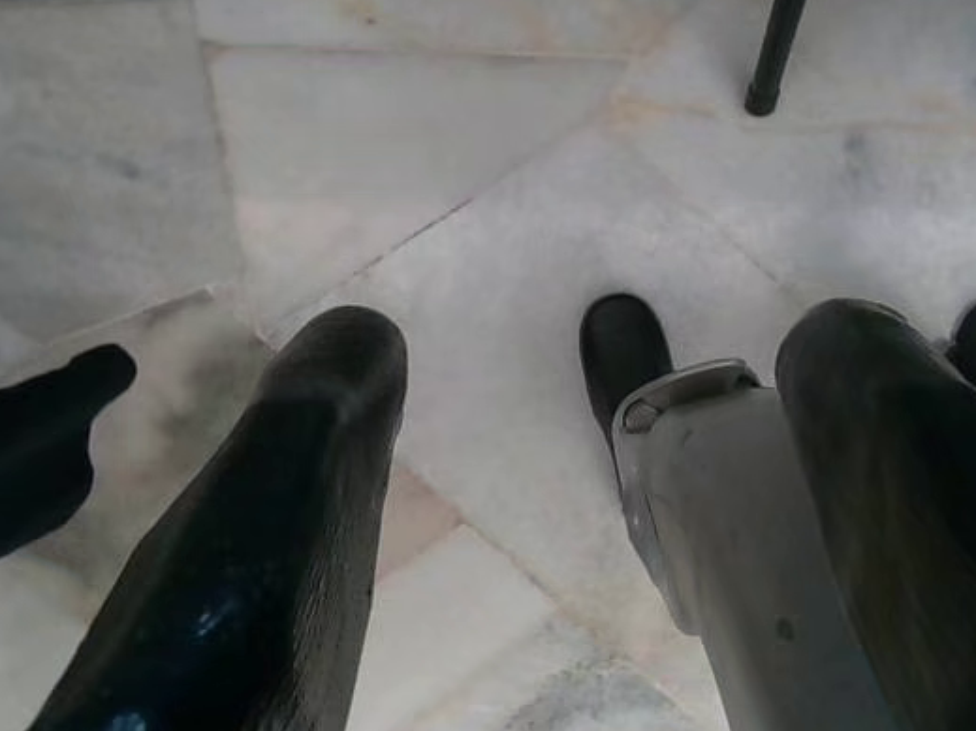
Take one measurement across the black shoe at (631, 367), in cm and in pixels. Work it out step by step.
Actual size ≈ 6.8 cm
Edges: (585, 379), (670, 358)
Size in pixels = √((670 - 585)² + (379 - 358)²) = 88 px
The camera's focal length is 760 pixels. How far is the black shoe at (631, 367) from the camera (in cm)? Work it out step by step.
Depth = focal length · actual size / size in pixels = 760 · 6.8 / 88 = 58.7 cm
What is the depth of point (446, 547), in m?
0.62
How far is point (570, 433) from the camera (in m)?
0.61
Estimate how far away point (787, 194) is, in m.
0.58
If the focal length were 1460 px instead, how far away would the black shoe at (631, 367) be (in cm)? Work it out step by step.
Depth = focal length · actual size / size in pixels = 1460 · 6.8 / 88 = 112.8 cm
